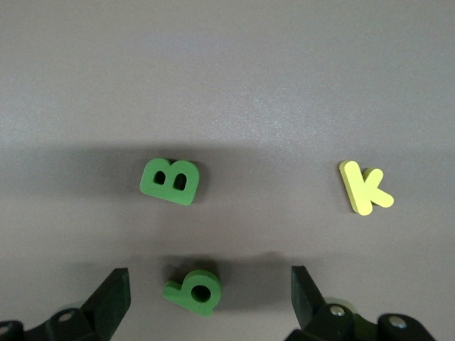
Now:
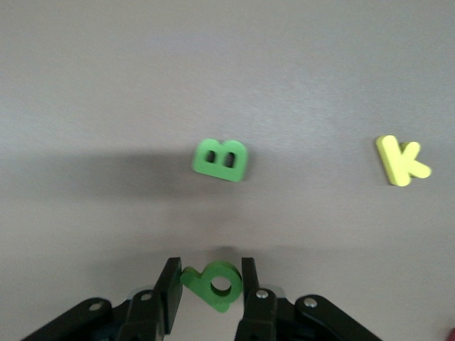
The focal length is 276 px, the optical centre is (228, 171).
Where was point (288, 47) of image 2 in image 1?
[248, 63]
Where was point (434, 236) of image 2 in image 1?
[395, 266]
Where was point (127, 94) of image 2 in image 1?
[72, 106]
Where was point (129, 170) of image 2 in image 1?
[72, 188]
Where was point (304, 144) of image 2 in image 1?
[262, 166]
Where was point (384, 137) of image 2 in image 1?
[347, 163]
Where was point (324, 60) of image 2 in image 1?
[286, 77]
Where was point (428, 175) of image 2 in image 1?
[391, 204]
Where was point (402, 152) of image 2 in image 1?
[364, 179]
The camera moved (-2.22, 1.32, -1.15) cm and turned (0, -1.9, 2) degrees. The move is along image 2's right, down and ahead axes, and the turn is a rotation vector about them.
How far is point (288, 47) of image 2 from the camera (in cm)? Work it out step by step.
Match in image 1: (248, 63)
Lens distortion: small
With the camera's turn undone = (248, 63) rotated by (0, 1.9, -2) degrees = (253, 62)
Shift in x = 253 - 288 = -35 px
Pixels from centre = 253 - 228 = 25 px
Depth = (focal length * move right - pixels from centre * move ahead) / shift = (276 * (-2.22) - 25 * (-1.15)) / (-35) = (-612.72 - (-28.75)) / (-35) = -583.97 / (-35) = 16.7 cm
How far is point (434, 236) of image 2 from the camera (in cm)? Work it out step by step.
Match in image 1: (395, 266)
Lens distortion: small
With the camera's turn undone = (395, 266) rotated by (0, 1.9, -2) degrees = (411, 262)
Shift in y = 262 - 236 = 26 px
Pixels from centre = 262 - 171 = 91 px
Depth = (focal length * move down - pixels from centre * move ahead) / shift = (276 * 1.32 - 91 * (-1.15)) / 26 = (364.32 - (-104.65)) / 26 = 468.97 / 26 = 18.0 cm
